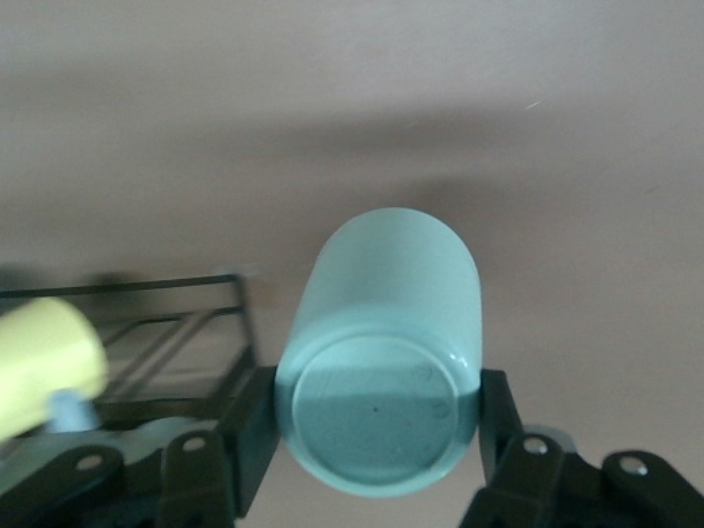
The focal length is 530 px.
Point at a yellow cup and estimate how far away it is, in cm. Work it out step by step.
Pixel: (37, 366)
Edge pixels: (1, 315), (50, 415)
Size in the image = √((50 - 1)² + (415 - 315)²) = 111 px
Real size ≈ 6.9 cm
Distance = focal length · real size / size in the image = 530 · 6.9 / 111 = 32.9 cm
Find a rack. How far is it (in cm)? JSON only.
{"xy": [184, 324], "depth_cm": 42.5}
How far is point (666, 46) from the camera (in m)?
0.364
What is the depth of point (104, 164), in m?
0.393
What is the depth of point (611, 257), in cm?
40.5
